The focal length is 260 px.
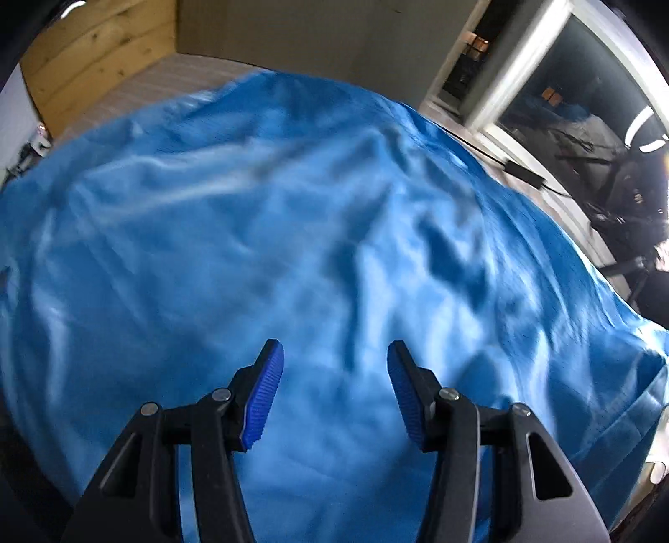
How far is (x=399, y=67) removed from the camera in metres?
0.231

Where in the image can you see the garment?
[293,251]

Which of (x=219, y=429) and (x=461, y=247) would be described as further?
(x=461, y=247)

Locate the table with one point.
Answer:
(167, 79)

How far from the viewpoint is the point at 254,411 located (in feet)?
0.246

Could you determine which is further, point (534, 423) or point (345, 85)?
point (345, 85)

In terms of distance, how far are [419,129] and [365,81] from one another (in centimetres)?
10.2

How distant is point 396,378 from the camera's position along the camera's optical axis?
0.102 metres

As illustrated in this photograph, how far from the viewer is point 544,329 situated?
0.625 feet

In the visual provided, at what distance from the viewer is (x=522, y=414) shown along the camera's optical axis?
6.1 centimetres

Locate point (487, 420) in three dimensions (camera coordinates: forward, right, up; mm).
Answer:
(67, 51, -48)

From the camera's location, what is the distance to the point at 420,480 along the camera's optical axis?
0.428ft

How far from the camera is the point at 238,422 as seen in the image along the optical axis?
0.221 feet

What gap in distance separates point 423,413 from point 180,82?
614 millimetres

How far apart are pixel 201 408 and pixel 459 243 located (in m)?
0.219

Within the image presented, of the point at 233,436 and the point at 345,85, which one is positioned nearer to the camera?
the point at 233,436

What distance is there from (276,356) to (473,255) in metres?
0.186

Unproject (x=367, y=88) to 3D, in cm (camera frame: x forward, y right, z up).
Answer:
(27.7, 4.3, 25.4)

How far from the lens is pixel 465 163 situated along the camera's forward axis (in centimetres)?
25.9
